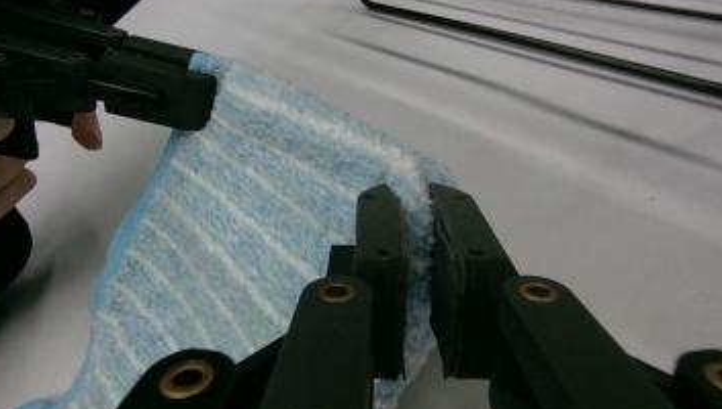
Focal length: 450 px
What's the range from the camera to the cloth at <238, 201> (cm)? Answer in JSON.
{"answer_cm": 16.3}
The spot at <555, 82> closer than 10 centimetres to the lens? Answer in JSON.
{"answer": false}
Tell me how much more distant the spot at <101, 405> is than the spot at <590, 240>. I need it in cm. Answer in JSON.
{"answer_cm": 3.7}
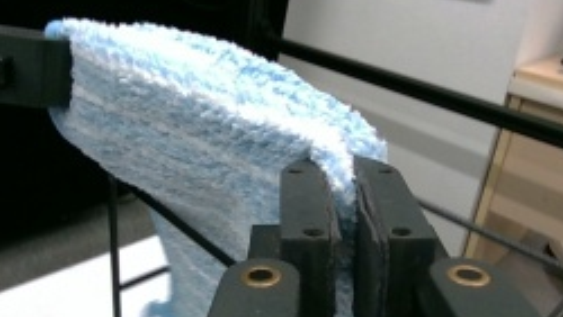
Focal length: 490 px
What's the range from the camera to the spot at <460, 178> (cm)? Answer in JSON.
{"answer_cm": 142.4}
The spot at <507, 185> closer than 70 centimetres to the lens? Answer in JSON.
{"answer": false}
Tell me how much more distant the spot at <206, 64> is than the spot at <296, 158>. I need it in cm. Answer in JSON.
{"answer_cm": 3.2}
